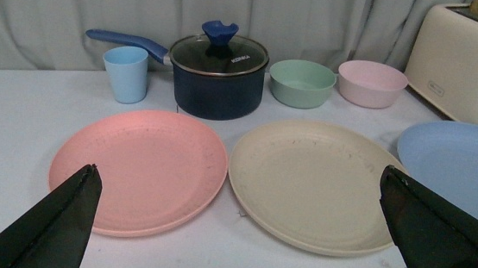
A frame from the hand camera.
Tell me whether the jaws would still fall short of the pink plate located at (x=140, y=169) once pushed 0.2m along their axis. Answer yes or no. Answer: yes
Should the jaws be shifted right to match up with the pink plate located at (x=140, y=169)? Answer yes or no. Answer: no
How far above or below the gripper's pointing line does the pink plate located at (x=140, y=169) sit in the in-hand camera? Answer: down: 0.249m
